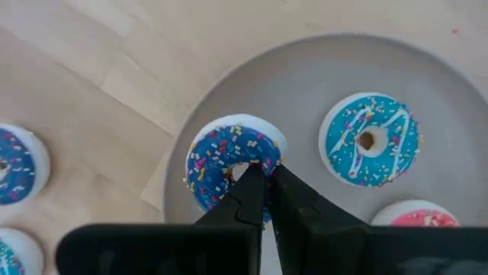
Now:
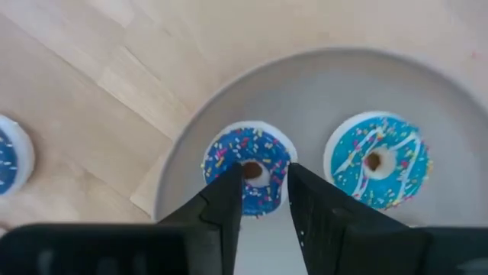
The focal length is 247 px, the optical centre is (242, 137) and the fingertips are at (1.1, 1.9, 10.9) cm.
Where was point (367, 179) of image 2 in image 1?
[361, 157]
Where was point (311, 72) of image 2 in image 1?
[300, 60]
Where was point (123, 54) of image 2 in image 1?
[124, 59]
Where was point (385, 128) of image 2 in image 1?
[373, 107]
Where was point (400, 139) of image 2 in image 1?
[389, 116]
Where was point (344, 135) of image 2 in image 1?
[335, 117]
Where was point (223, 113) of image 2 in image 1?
[219, 107]
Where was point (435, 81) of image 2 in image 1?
[420, 59]
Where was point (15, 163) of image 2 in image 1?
[33, 169]
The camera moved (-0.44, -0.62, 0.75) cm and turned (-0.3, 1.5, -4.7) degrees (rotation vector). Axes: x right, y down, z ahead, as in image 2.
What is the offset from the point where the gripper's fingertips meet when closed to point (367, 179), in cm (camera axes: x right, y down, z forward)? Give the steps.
Same point in image 1: (361, 157)
Lens distortion: small
With the camera's turn undone = (361, 157) rotated by (0.3, -1.5, 4.7) degrees = (351, 165)
Parallax in x = 351 - 367 = -16 px
Pixels from centre = 351 - 242 = 109 px
Depth = (focal length × move right - pixels from centre × move ahead) / parallax = (247 × (-0.44) - 109 × 0.75) / (-16) = (-108.68 - 81.75) / (-16) = -190.43 / (-16) = 11.9 cm
Right of the camera = (x - centre x) × depth / focal length = (367 - 242) × 11.9 / 247 = 6.0 cm
Down from the camera = (y - centre y) × depth / focal length = (179 - 137) × 11.9 / 247 = 2.0 cm
Offset = (right, down, depth) - fingertips = (6.0, 2.0, 11.9) - (1.1, 1.9, 10.9) = (4.9, 0.1, 1.0) cm
Is that point where the fingertips would close? maybe
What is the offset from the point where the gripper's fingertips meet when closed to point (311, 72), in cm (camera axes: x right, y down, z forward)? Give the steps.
Same point in image 1: (300, 60)
Lens distortion: small
With the camera's turn undone = (300, 60) rotated by (0.3, -1.5, 4.7) degrees = (299, 64)
Parallax in x = 299 - 311 = -12 px
Pixels from centre = 299 - 242 = 57 px
Depth = (focal length × move right - pixels from centre × move ahead) / parallax = (247 × (-0.44) - 57 × 0.75) / (-12) = (-108.68 - 42.75) / (-12) = -151.43 / (-12) = 12.6 cm
Right of the camera = (x - centre x) × depth / focal length = (311 - 242) × 12.6 / 247 = 3.5 cm
Down from the camera = (y - centre y) × depth / focal length = (72 - 137) × 12.6 / 247 = -3.3 cm
Offset = (right, down, depth) - fingertips = (3.5, -3.3, 12.6) - (1.1, 1.9, 10.9) = (2.4, -5.2, 1.7) cm
Is that point where the fingertips would close? no
